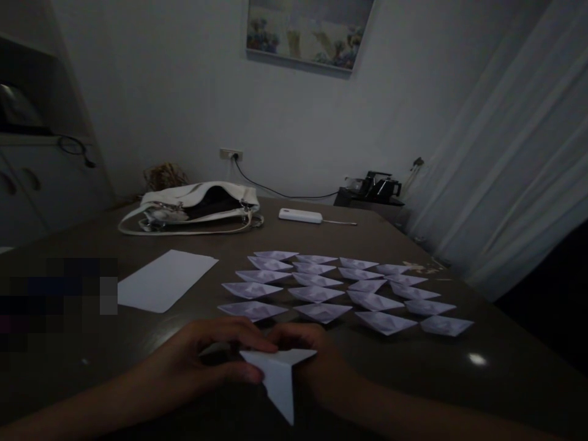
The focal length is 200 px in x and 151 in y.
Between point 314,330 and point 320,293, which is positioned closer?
point 314,330

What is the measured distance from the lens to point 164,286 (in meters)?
0.304

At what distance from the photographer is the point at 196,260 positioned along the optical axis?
0.374m

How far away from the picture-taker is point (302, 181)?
1.504 metres

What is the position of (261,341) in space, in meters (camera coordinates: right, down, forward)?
(-0.029, 0.148, 0.177)

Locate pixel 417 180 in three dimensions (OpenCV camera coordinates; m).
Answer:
(0.949, -0.410, 1.493)

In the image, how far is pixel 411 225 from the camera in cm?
145.6

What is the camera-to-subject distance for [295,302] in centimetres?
30.3

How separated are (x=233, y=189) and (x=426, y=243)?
1.290 m

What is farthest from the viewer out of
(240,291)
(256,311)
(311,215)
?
(311,215)

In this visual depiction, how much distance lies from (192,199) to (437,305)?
61.6 cm

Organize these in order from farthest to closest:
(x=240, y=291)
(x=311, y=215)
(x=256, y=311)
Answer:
(x=311, y=215) → (x=240, y=291) → (x=256, y=311)

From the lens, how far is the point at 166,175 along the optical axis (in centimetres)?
123.2

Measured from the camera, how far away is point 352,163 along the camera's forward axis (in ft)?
4.738

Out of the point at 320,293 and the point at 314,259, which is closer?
the point at 320,293

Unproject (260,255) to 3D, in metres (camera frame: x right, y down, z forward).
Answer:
(-0.069, 0.094, 0.398)

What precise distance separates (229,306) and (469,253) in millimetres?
1219

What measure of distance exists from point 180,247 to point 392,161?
1515mm

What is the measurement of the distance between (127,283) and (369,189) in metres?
1.450

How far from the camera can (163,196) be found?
1.782 ft

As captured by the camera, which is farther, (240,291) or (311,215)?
(311,215)

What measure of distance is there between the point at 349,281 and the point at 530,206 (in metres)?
1.018

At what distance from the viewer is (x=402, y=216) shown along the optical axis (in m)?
1.590
